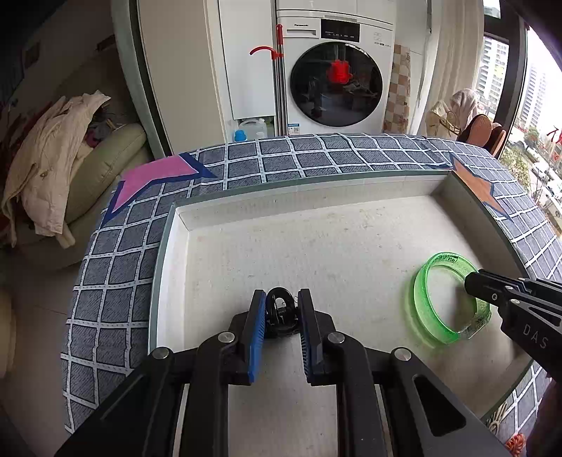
<question>what is distance of the surface at x=314, y=350 to the camera</question>
<answer>2.8 inches</answer>
<question>Tell me how far into the scene the surface at x=320, y=116 sits, measured from the camera.</question>
<answer>40.2 inches</answer>
<question>Determine the distance from the surface at x=172, y=157 to the surface at x=320, y=116.</question>
<answer>39.0 inches</answer>
<question>Distance between the surface at x=320, y=229 and the surface at x=250, y=336 please</question>
<answer>4.8 inches</answer>
<question>Distance between the surface at x=314, y=350 and the surface at x=411, y=118 please</question>
<answer>61.8 inches</answer>
<question>Which object lies further away from the lens, the surface at x=250, y=336 or the surface at x=329, y=81?</question>
<answer>the surface at x=329, y=81</answer>
